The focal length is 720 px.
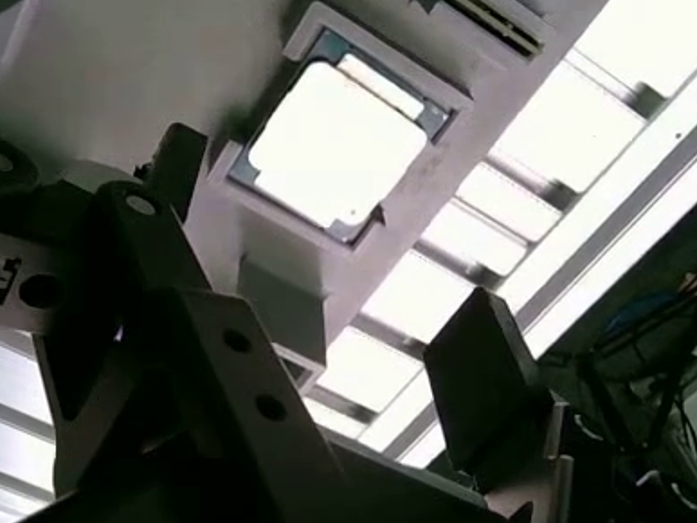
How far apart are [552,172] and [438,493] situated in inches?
6.99

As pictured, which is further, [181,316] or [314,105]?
[314,105]

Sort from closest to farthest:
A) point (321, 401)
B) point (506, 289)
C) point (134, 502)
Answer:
point (134, 502)
point (506, 289)
point (321, 401)

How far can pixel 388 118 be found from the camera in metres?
0.211

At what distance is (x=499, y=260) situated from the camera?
0.268 meters

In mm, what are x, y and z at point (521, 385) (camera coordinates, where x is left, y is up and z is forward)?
(-31, -22, 131)

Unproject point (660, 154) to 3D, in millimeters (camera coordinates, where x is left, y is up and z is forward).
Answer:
(-104, 36, 249)

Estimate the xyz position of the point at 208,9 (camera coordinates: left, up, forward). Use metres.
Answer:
(0.041, 0.073, 0.206)

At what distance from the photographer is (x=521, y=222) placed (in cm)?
25.9

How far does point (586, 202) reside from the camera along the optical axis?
10.12 inches

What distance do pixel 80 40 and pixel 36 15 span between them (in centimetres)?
1.4

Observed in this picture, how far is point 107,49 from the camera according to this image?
0.209 meters

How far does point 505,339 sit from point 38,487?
0.260m

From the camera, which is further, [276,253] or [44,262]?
[276,253]

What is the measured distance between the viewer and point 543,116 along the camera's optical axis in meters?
0.238

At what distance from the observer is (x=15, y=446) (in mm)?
299

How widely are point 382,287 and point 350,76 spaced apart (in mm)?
90

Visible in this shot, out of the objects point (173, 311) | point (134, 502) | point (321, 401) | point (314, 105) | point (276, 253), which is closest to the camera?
point (134, 502)

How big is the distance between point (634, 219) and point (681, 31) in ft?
0.213

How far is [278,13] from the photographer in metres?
0.209

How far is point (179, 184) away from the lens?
0.422ft

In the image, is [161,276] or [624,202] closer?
[161,276]

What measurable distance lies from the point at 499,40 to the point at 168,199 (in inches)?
4.38
